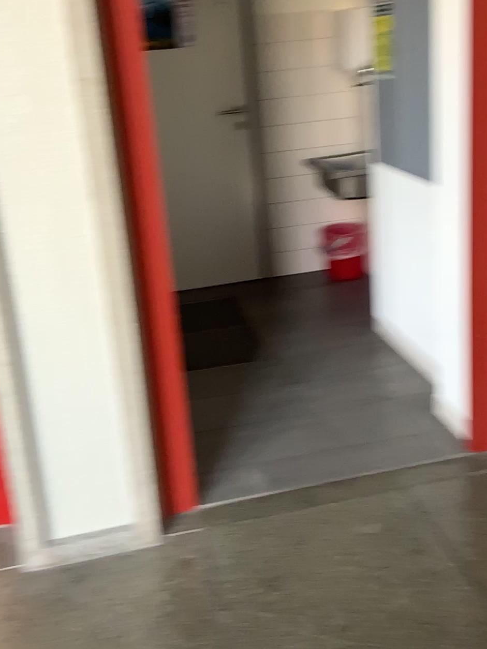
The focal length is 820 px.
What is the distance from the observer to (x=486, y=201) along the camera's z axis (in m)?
2.57

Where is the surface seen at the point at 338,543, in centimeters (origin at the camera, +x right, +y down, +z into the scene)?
(28, 64, 246)

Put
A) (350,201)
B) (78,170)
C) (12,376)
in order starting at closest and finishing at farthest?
(78,170)
(12,376)
(350,201)

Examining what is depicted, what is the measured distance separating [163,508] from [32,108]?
1.26 m

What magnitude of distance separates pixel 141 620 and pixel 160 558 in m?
0.26

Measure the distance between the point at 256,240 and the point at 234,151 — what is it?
1.82 feet

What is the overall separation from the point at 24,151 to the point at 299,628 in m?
1.42

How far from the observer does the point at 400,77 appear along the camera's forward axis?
3398 mm

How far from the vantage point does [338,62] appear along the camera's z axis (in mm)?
4585

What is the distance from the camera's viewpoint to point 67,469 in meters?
2.46

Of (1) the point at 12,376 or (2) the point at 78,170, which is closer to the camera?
(2) the point at 78,170

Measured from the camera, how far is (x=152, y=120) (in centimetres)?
435

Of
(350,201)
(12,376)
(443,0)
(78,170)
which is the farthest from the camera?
(350,201)

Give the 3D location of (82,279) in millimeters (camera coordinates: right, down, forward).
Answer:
(-444, -125, 2281)

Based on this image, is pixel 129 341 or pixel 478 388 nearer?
pixel 129 341

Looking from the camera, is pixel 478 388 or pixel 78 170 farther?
pixel 478 388

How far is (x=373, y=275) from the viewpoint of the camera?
162 inches

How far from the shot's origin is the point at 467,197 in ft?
8.54

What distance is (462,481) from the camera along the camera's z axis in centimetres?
271

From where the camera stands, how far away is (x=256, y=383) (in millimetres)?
3544

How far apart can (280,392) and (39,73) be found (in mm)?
1785

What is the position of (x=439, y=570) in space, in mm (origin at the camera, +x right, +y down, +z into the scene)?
(542, 678, 2302)

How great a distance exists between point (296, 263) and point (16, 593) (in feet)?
9.71
